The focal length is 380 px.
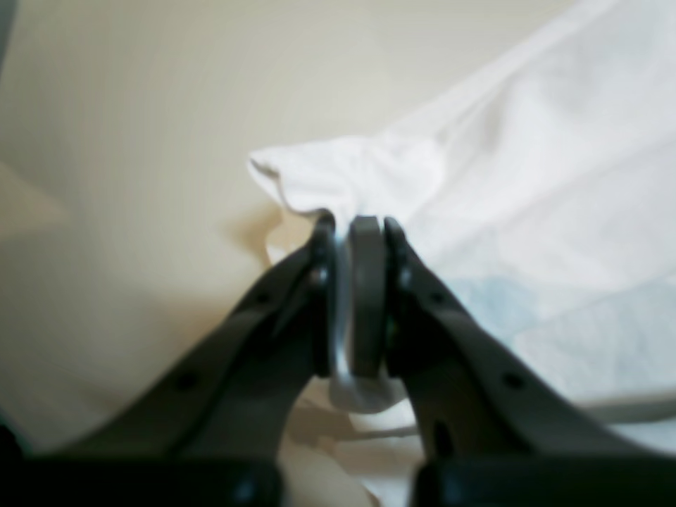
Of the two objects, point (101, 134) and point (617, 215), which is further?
point (101, 134)

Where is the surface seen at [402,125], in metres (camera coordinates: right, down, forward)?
(0.024, -0.046, 0.138)

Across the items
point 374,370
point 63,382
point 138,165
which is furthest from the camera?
point 63,382

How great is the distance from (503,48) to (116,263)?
25.3 cm

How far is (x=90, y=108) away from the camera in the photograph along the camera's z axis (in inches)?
9.42

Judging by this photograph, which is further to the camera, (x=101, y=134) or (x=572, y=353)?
(x=101, y=134)

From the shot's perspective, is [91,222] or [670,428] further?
[91,222]

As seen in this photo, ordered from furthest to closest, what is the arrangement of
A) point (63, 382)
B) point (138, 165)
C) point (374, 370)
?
1. point (63, 382)
2. point (138, 165)
3. point (374, 370)

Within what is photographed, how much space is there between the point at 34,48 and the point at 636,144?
1.127 ft

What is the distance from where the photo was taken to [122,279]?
25.8 cm

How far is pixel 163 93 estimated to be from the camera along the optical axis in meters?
0.203

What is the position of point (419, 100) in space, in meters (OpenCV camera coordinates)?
(0.030, -0.055, 0.138)

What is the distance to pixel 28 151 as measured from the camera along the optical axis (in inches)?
11.51

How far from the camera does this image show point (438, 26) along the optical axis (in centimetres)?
12.9

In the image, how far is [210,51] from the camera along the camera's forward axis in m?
0.180

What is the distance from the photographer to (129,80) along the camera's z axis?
214 mm

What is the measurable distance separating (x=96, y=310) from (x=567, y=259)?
30.2cm

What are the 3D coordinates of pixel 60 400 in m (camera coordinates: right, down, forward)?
(-0.252, 0.134, 0.356)

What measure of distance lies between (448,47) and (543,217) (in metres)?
0.067

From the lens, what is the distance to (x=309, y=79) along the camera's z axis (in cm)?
15.8

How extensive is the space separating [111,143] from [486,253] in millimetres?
224

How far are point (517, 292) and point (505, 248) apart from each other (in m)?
0.016

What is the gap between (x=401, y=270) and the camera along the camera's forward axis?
3.74 inches
